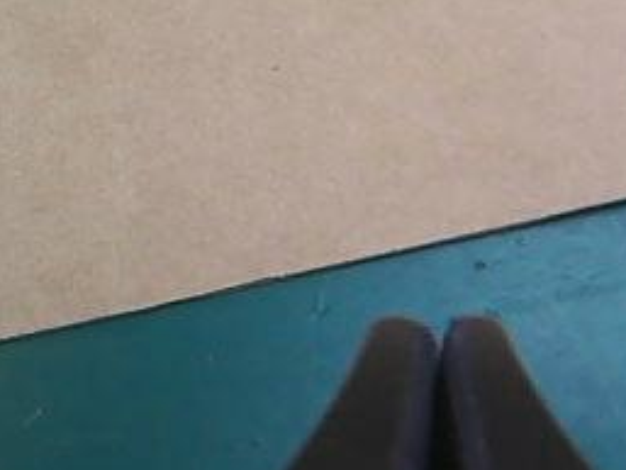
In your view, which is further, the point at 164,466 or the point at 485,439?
the point at 164,466

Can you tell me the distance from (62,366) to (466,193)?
2.94 inches

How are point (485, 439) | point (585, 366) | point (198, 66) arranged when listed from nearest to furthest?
point (485, 439)
point (585, 366)
point (198, 66)

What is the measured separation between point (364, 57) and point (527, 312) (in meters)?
0.054

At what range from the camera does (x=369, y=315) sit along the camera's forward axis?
0.669 ft

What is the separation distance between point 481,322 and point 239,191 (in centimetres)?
9.9

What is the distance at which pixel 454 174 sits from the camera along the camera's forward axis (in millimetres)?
205

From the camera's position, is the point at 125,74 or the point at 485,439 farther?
the point at 125,74

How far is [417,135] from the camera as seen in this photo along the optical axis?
8.18 inches

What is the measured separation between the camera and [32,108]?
226mm

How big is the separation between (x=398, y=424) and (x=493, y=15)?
12.6cm

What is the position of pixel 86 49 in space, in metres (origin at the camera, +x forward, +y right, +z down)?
(0.226, -0.042, -0.035)

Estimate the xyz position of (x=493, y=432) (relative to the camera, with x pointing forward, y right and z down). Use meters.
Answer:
(0.096, 0.014, 0.015)

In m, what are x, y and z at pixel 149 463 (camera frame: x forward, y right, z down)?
(0.207, -0.026, 0.037)

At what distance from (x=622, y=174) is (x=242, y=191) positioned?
0.066 meters

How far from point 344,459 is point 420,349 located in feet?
0.067

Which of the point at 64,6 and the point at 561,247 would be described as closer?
the point at 561,247

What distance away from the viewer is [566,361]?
19.5cm

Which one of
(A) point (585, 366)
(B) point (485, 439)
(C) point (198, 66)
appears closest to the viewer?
(B) point (485, 439)

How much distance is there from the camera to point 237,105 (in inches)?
8.53

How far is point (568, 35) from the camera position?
0.674 feet

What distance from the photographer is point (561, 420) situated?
19.3cm

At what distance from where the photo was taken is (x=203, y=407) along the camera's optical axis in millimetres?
207
